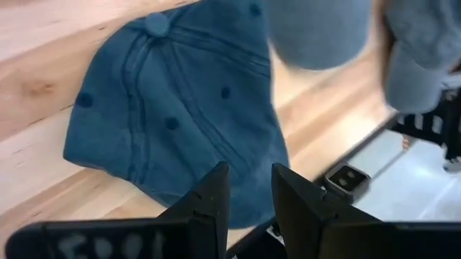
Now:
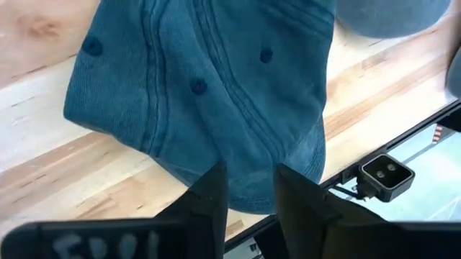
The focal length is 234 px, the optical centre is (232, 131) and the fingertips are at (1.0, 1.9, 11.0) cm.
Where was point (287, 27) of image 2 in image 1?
[239, 71]
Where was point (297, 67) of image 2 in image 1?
[250, 100]
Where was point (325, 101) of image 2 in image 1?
[278, 124]
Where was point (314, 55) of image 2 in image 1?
[263, 90]
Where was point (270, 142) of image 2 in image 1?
[235, 161]
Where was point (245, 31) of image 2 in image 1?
[205, 77]
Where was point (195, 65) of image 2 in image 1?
[168, 106]
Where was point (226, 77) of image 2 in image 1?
[195, 113]
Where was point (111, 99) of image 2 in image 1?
[101, 140]
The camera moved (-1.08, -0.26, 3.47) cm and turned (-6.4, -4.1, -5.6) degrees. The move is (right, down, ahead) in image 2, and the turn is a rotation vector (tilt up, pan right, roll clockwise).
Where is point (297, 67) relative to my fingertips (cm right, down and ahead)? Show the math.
In image 1: (250, 100)
Lens distortion: small
Without the rotation = (250, 100) rotated by (6.4, 4.1, 5.6) degrees = (272, 75)
Shift in x = 272 - 297 = -25 px
Pixels from centre = 272 - 232 = 40 px
Depth = (focal length * move right - pixels from centre * move ahead) / shift = (234 * (-1.08) - 40 * 3.47) / (-25) = (-252.72 - 138.8) / (-25) = -391.52 / (-25) = 15.7 cm
Right of the camera = (x - centre x) * depth / focal length = (297 - 232) * 15.7 / 234 = 4.4 cm
Down from the camera = (y - centre y) * depth / focal length = (67 - 131) * 15.7 / 234 = -4.3 cm
From the fingertips = (right, down, depth) - fingertips = (4.4, -4.3, 15.7) - (1.0, 1.9, 11.0) = (3.4, -6.2, 4.7) cm
Would closing now pinch that exact spot? no
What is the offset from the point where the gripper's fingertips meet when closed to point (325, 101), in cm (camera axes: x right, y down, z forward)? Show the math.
In image 1: (278, 124)
Lens distortion: small
Without the rotation = (278, 124) rotated by (6.4, 4.1, 5.6) degrees = (298, 103)
Shift in x = 298 - 325 = -27 px
Pixels from centre = 298 - 232 = 66 px
Depth = (focal length * move right - pixels from centre * move ahead) / shift = (234 * (-1.08) - 66 * 3.47) / (-27) = (-252.72 - 229.02) / (-27) = -481.74 / (-27) = 17.8 cm
Right of the camera = (x - centre x) * depth / focal length = (325 - 232) * 17.8 / 234 = 7.1 cm
Down from the camera = (y - centre y) * depth / focal length = (101 - 131) * 17.8 / 234 = -2.3 cm
From the fingertips = (right, down, depth) - fingertips = (7.1, -2.3, 17.8) - (1.0, 1.9, 11.0) = (6.1, -4.2, 6.8) cm
Would closing now pinch that exact spot? no
